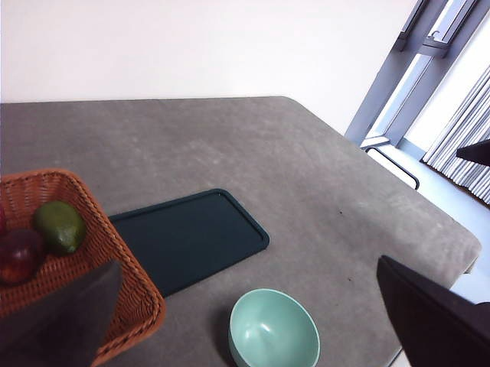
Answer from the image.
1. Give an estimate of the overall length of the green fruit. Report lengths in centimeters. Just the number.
7.3
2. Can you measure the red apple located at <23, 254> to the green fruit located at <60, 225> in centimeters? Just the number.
5.8
